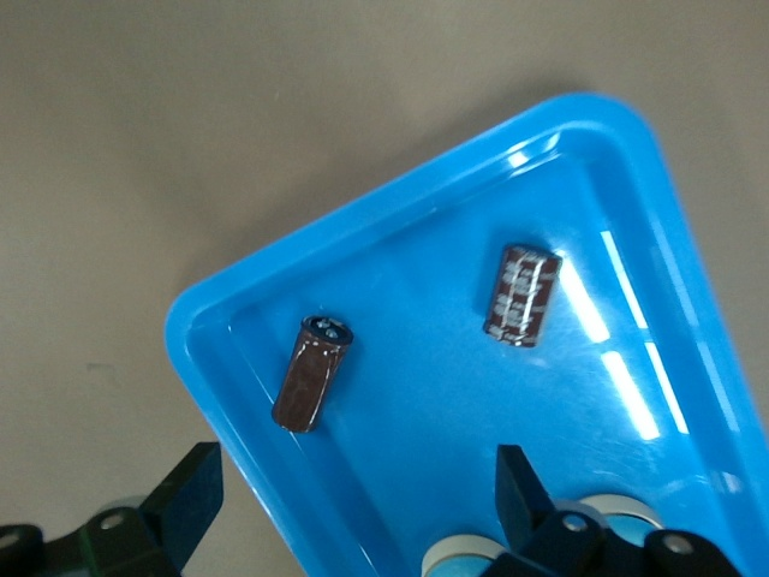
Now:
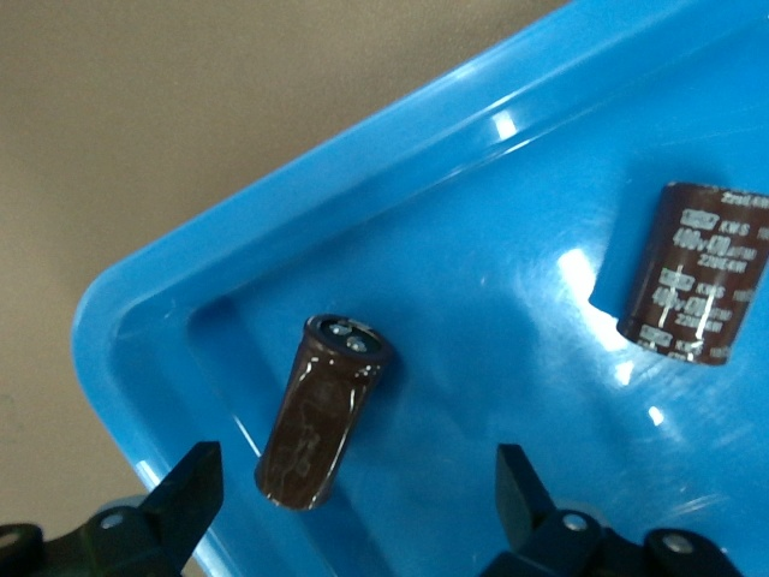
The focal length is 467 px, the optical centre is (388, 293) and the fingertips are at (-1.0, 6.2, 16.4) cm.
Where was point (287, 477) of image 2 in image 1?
[290, 413]
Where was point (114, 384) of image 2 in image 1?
[189, 356]
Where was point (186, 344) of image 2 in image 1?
[229, 331]
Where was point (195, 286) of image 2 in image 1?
[236, 299]
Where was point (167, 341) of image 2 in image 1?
[218, 330]
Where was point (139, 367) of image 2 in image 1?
[203, 345]
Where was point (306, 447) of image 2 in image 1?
[302, 394]
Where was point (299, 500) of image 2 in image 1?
[298, 427]
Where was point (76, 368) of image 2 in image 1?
[166, 346]
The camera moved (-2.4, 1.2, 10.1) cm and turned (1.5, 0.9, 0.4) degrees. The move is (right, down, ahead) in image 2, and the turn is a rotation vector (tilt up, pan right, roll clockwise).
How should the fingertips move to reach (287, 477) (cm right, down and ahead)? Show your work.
In image 1: (290, 413)
Lens distortion: small
Without the rotation = (290, 413) rotated by (-1.5, -0.9, -0.4) degrees = (282, 427)
Parallax in y = 427 − 477 = -50 px
Pixels from centre = 427 − 293 = 134 px
Depth = (focal length × move down − pixels from centre × move ahead) ÷ parallax = (467 × 1.2 − 134 × 10.1) ÷ (-50) = (560.4 − 1353.4) ÷ (-50) = -793 ÷ (-50) = 15.9 cm
Right of the camera = (x − centre x) × depth ÷ focal length = (287 − 388) × 15.9 ÷ 467 = -3.4 cm
Down from the camera = (y − centre y) × depth ÷ focal length = (477 − 293) × 15.9 ÷ 467 = 6.3 cm
From the fingertips = (right, down, depth) − fingertips = (-3.4, 6.3, 15.9) − (-1.0, 6.2, 16.4) = (-2.4, 0.1, -0.5) cm
Would closing now pinch that exact spot? maybe
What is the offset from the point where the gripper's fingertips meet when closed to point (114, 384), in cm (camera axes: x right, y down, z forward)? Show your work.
In image 1: (189, 356)
Lens distortion: small
Without the rotation = (189, 356) rotated by (-1.5, -0.9, -0.4) degrees = (180, 370)
Parallax in x = 180 − 114 = 66 px
Pixels from centre = 180 − 388 = -208 px
Depth = (focal length × move right − pixels from centre × move ahead) ÷ parallax = (467 × (-2.4) − (-208) × 10.1) ÷ 66 = (-1120.8 − (-2100.8)) ÷ 66 = 980 ÷ 66 = 14.8 cm
Right of the camera = (x − centre x) × depth ÷ focal length = (114 − 388) × 14.8 ÷ 467 = -8.7 cm
Down from the camera = (y − centre y) × depth ÷ focal length = (384 − 293) × 14.8 ÷ 467 = 2.9 cm
From the fingertips = (right, down, depth) − fingertips = (-8.7, 2.9, 14.8) − (-1.0, 6.2, 16.4) = (-7.7, -3.3, -1.6) cm
Would closing now pinch that exact spot? no
